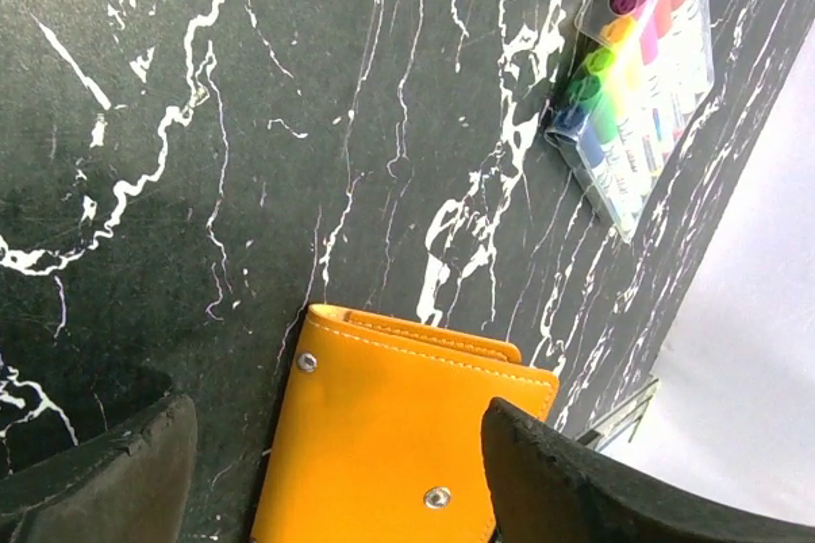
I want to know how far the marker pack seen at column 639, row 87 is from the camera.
25.5 cm
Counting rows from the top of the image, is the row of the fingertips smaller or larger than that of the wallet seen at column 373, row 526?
smaller
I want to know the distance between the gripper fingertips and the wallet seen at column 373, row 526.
6.7 cm
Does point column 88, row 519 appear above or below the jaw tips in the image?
below
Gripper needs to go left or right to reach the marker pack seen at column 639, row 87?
right
